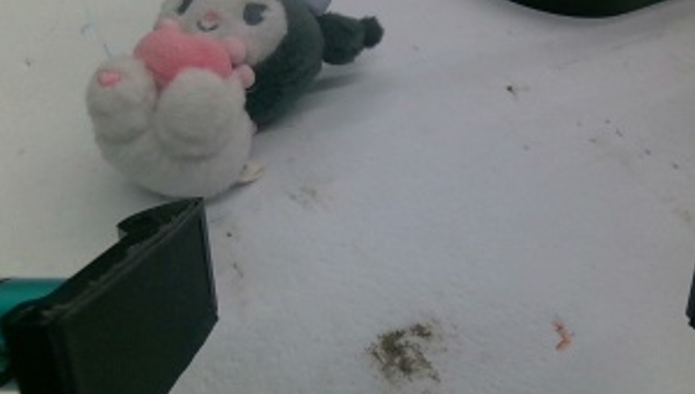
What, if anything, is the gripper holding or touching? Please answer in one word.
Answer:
Nothing
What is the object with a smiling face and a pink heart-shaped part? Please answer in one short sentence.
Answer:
It is a plush toy.
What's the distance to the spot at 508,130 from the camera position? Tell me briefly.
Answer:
The spot at 508,130 sits about 23.7cm away.
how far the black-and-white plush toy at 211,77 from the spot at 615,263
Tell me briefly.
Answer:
It's about 16.5cm.
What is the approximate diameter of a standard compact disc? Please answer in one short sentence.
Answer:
A standard compact disc is approximately 12 centimetres in diameter.
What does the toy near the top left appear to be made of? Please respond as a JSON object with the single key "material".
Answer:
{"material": "plush fabric"}
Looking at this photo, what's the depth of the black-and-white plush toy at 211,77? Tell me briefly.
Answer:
Its depth is about 16.8cm.
